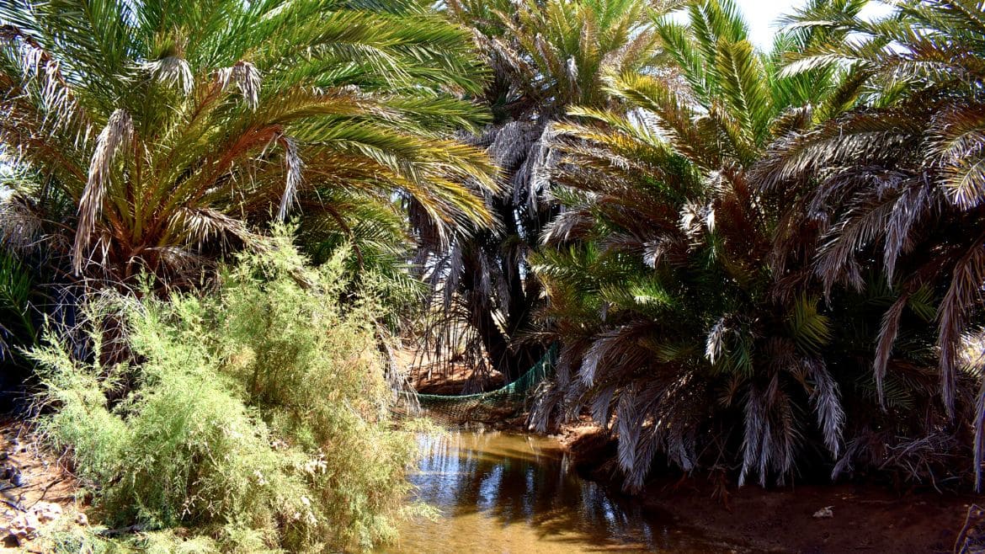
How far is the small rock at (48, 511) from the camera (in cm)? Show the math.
Edge pixels: (31, 510), (62, 510)
Actual size: about 21.7 cm
Size in the image = 62 - 31 = 31 px
Focal length: about 710 px
Distance from the camera = focal length * actual size / size in the image = 710 * 21.7 / 31 = 497.0 cm
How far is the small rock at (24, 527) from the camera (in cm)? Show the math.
Edge pixels: (8, 525), (40, 525)
Actual size: about 21.2 cm
Size in the image = 40 - 8 = 32 px
Distance from the camera = focal length * actual size / size in the image = 710 * 21.2 / 32 = 470.4 cm
